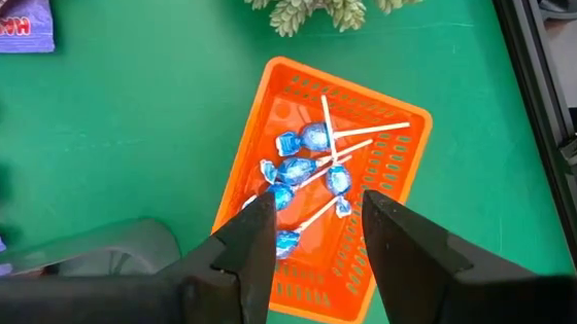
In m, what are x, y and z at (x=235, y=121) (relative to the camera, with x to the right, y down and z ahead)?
(-0.041, -0.031, 0.257)

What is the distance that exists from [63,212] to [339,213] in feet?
0.681

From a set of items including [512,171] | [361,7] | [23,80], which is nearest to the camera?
[361,7]

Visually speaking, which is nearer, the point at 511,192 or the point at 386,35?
the point at 386,35

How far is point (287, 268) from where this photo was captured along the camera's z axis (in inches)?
10.25

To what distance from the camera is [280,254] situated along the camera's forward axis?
25.1 centimetres

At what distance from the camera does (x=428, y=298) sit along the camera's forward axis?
6.8cm

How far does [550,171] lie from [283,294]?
25.6 centimetres

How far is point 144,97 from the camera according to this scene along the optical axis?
245 mm

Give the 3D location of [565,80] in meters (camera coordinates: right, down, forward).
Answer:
(0.239, -0.070, 0.288)

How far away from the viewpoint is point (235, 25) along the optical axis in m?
0.249

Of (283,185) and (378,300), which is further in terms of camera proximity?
(378,300)

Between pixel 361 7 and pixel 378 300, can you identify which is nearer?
pixel 361 7

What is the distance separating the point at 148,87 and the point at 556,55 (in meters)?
0.335

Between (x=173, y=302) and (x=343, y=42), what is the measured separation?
25.8cm

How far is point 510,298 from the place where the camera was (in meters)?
0.046

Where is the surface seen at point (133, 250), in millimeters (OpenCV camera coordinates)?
(-82, 47, 176)

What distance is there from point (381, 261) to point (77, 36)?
0.835ft

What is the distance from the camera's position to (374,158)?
26.1cm

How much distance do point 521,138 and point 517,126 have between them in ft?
0.039

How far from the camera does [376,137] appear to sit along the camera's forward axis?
26.0cm

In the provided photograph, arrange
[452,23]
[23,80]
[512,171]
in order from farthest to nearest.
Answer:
[512,171] > [452,23] > [23,80]

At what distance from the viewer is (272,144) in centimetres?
25.9
